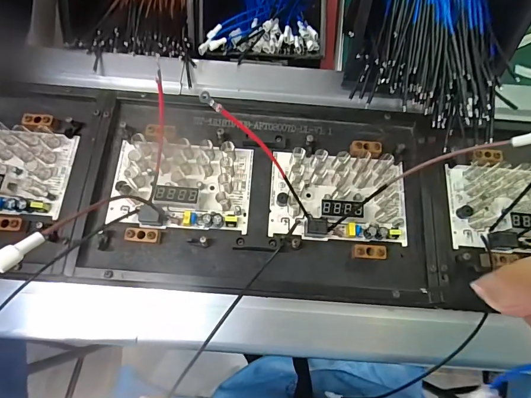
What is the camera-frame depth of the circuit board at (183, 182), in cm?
34.0
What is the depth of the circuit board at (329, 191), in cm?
34.0
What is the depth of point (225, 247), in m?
0.33
